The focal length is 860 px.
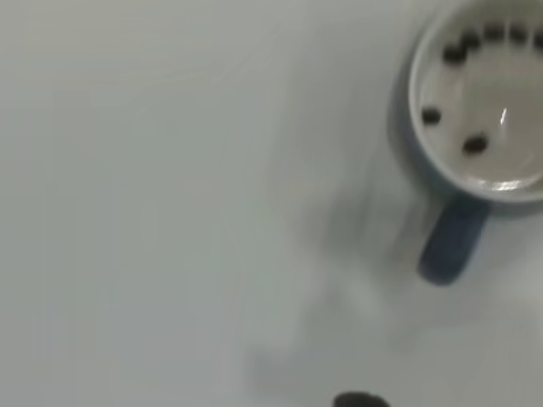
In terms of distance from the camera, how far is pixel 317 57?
43.7 centimetres

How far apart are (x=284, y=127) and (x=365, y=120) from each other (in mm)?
40

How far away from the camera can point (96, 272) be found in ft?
1.494

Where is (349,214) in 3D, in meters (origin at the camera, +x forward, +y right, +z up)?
(0.432, 0.039, -0.006)

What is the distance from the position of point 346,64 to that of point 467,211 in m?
0.103

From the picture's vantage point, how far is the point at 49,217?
461mm

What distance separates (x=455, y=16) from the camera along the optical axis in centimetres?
37.5

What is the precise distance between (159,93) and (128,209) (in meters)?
0.063

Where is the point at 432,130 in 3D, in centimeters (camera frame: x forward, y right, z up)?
(40.3, 7.3, 3.3)

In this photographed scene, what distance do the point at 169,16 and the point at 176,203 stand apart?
0.097 m

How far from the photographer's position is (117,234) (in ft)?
1.489

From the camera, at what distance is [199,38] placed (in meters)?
0.448

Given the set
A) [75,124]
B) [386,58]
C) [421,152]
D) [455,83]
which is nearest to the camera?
[421,152]

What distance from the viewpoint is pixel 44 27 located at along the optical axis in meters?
0.463

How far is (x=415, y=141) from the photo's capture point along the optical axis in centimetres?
36.5

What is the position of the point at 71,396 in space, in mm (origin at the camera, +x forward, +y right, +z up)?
(457, -108, -104)

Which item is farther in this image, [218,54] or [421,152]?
[218,54]

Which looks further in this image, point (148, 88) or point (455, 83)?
point (148, 88)

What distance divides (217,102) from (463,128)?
124 mm

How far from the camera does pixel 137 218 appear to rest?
452 millimetres

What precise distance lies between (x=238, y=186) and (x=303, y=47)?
76 millimetres

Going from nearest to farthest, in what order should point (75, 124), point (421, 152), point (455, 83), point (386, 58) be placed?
point (421, 152) < point (455, 83) < point (386, 58) < point (75, 124)

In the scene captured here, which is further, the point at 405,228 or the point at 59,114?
the point at 59,114
